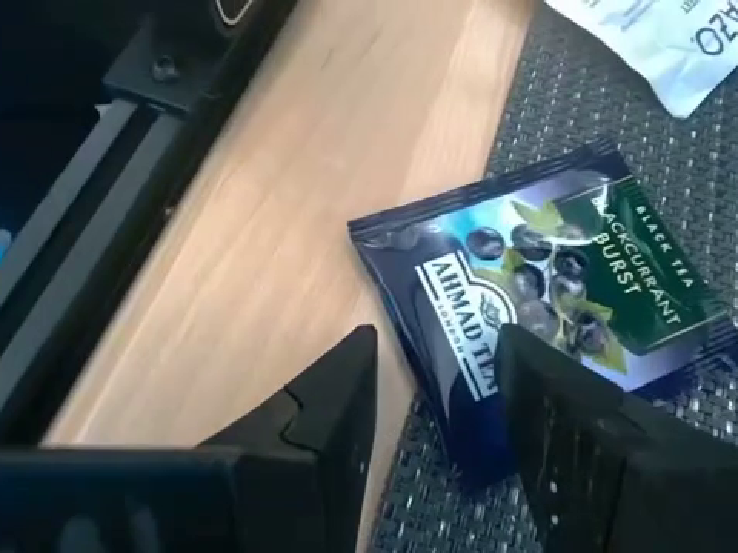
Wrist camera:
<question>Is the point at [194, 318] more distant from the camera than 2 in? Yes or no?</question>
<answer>Yes.</answer>
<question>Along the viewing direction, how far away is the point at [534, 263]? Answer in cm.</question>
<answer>Depth: 10.6 cm.</answer>
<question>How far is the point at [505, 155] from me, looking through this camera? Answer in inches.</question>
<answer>Looks like 4.6 in.</answer>
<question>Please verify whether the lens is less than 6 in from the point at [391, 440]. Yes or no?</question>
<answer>Yes.</answer>
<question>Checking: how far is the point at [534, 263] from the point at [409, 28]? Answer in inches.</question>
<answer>It comes to 2.8 in.</answer>
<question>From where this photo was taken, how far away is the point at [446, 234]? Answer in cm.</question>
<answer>Roughly 10.7 cm.</answer>
